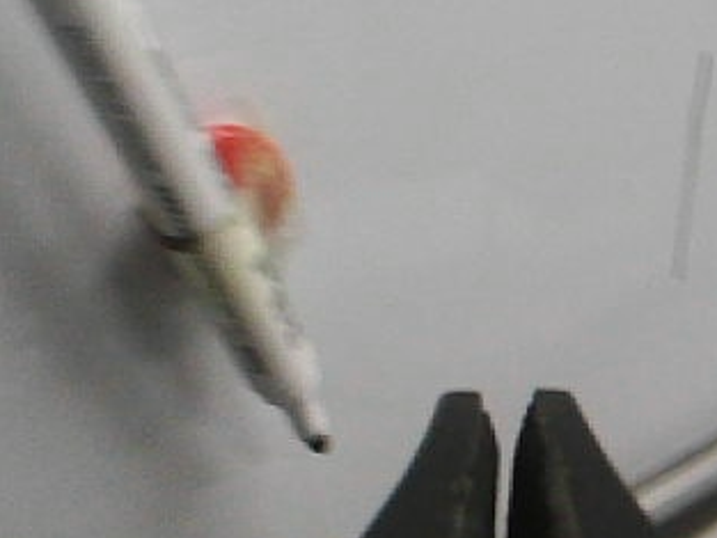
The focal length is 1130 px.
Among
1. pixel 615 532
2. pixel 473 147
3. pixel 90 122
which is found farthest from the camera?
pixel 473 147

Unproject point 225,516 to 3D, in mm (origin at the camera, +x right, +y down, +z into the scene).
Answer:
(-28, 54, 264)

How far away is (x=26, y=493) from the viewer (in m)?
0.232

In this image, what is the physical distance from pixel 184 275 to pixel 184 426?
4.3 centimetres

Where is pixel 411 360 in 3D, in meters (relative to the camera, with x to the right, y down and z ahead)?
(0.013, 0.022, 0.280)

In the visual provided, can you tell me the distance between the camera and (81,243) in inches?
8.55

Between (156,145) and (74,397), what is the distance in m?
0.059

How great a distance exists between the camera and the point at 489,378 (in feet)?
0.986

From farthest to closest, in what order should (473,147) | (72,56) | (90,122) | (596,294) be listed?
(596,294) > (473,147) > (90,122) > (72,56)

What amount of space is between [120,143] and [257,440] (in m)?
0.091

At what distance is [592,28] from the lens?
0.894ft

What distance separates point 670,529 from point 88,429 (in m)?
0.234

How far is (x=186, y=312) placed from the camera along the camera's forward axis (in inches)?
9.28

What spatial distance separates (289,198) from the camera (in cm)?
23.9

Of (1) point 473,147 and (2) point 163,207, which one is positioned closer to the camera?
(2) point 163,207

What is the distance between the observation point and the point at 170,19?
0.690 ft

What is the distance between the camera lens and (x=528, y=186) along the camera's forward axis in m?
0.281

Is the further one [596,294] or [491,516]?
[596,294]

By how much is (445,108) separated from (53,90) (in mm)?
89

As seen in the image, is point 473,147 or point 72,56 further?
point 473,147

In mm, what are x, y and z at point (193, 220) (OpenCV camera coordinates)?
(-29, -9, 205)

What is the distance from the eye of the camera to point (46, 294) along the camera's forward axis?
0.217 metres

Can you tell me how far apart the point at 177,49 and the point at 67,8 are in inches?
1.41
